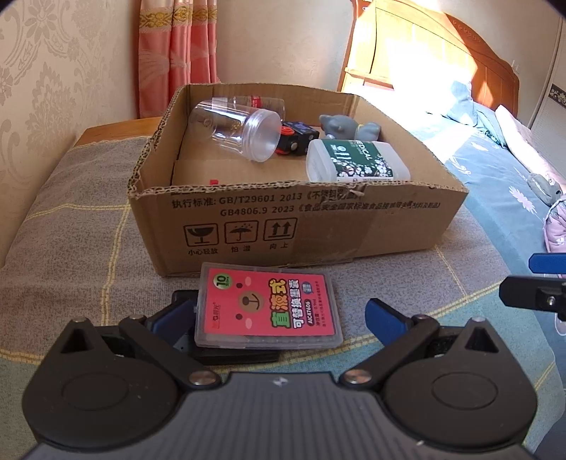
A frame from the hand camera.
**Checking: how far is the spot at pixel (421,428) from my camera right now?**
0.038 m.

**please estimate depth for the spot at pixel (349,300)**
0.189 m.

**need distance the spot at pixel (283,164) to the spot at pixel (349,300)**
0.154 m.

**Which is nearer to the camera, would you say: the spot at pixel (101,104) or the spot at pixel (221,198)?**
The spot at pixel (221,198).

